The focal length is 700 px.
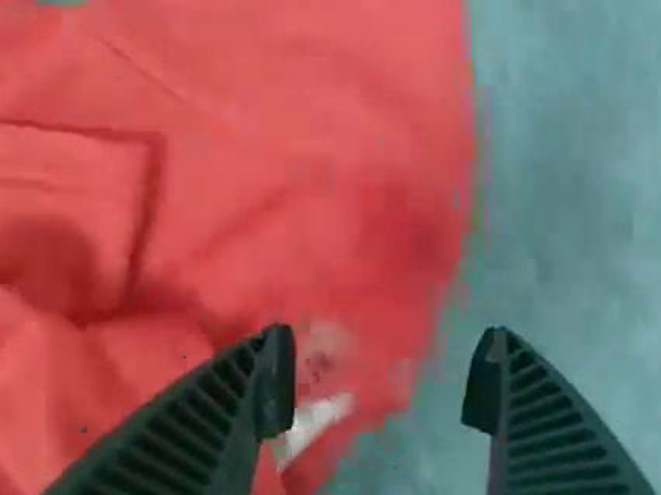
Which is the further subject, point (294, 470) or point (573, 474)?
point (294, 470)

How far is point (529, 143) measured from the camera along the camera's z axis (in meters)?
0.243

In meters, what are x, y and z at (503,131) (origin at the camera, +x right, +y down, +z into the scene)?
(0.060, -0.040, 0.240)

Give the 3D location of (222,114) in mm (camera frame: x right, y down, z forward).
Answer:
(-33, -42, 218)

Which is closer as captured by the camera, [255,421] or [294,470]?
[255,421]

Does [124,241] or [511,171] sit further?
[511,171]

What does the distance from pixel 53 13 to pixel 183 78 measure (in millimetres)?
40

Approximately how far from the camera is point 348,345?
0.234m

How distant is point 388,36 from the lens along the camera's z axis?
8.96 inches

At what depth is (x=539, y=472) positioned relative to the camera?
9.2 cm

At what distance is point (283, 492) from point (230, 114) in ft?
0.407

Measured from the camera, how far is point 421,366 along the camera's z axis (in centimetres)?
24.1

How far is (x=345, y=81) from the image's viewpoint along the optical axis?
0.226m

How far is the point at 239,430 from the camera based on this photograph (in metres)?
0.106

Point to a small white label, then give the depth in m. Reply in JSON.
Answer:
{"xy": [312, 411], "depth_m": 0.234}

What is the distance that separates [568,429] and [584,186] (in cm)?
16.7

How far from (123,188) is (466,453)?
0.148 meters

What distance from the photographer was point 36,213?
0.679ft
